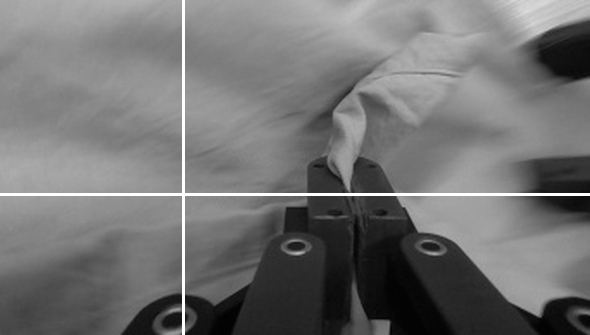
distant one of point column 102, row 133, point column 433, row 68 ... point column 433, row 68
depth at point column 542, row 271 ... 10 centimetres
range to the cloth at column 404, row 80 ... 12 centimetres
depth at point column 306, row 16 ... 14 centimetres
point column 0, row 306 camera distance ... 9 centimetres
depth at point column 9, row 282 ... 9 centimetres
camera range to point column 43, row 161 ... 10 centimetres
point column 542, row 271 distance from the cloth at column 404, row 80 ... 7 centimetres
